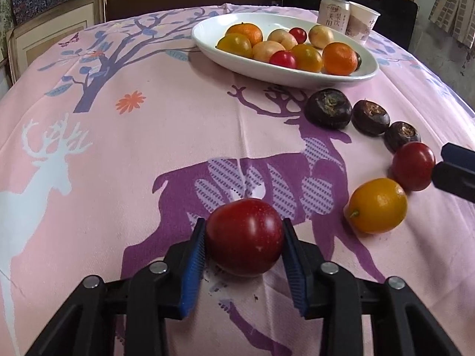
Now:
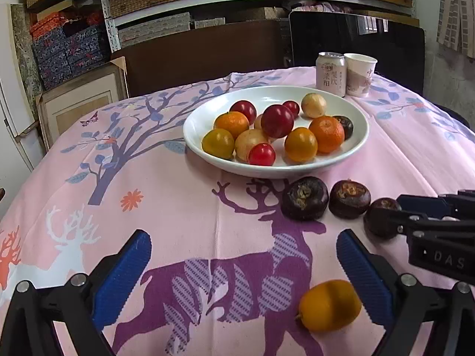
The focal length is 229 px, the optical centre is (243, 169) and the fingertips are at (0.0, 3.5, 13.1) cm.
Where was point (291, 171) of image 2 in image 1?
[316, 80]
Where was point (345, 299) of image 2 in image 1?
[400, 197]
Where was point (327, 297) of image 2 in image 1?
[387, 192]
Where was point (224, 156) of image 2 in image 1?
[245, 56]
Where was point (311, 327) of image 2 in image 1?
[366, 228]
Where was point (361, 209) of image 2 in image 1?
[384, 127]
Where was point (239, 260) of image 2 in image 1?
[272, 159]
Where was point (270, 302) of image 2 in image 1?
[314, 204]
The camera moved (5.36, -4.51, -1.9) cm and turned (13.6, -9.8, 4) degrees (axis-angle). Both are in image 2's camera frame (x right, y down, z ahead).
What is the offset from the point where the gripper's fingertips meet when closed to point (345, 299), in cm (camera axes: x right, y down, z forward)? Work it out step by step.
Match in image 1: (400, 197)
Lens distortion: too large to triangulate
Depth by eye ≈ 11.2 cm
Right of the camera ≈ 6.2 cm
Down from the camera ≈ 7.9 cm
From the fingertips = (right, down, depth) − fingertips = (6.2, 7.9, 11.2) − (0.0, 3.5, 13.1) = (6.2, 4.4, -1.9) cm
Between the fingers? no
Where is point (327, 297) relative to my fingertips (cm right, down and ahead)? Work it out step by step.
Match in image 1: (387, 192)
Lens distortion: large, but it mostly cancels out here
Corrected for the turn = (387, 192) rotated by (-13.6, 9.8, -4) degrees = (463, 243)
Parallax in x = 463 − 327 = 136 px
Pixels from centre = 463 − 243 = 220 px
Depth = (focal length × move right − pixels from centre × move ahead) / parallax = (229 × 5.36 − 220 × (-1.9)) / 136 = (1227.44 − (-418)) / 136 = 1645.44 / 136 = 12.1 cm
Right of the camera ≈ 5.4 cm
Down from the camera ≈ 8.2 cm
From the fingertips = (right, down, depth) − fingertips = (5.4, 8.2, 12.1) − (0.0, 3.5, 13.1) = (5.4, 4.7, -1.0) cm
Between the fingers? no
